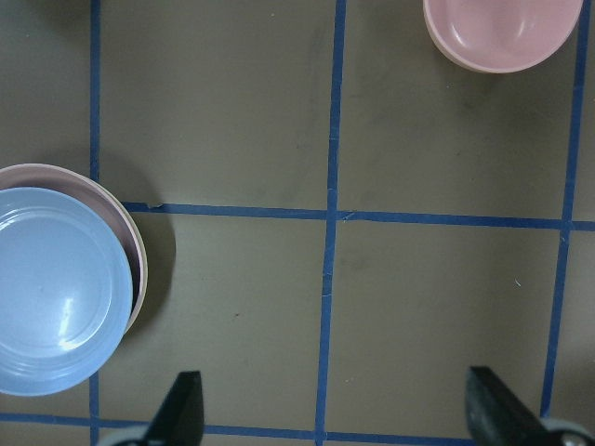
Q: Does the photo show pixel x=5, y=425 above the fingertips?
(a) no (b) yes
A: (a) no
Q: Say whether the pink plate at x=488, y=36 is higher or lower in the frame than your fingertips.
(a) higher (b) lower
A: (a) higher
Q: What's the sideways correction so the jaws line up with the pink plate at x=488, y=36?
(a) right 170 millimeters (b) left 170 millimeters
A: (a) right 170 millimeters
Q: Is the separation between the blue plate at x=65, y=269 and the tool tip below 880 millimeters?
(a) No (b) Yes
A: (b) Yes
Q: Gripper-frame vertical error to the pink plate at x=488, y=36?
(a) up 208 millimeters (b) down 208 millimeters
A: (a) up 208 millimeters
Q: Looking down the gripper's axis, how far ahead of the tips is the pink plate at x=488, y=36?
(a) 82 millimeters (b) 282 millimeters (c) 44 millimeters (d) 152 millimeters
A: (b) 282 millimeters
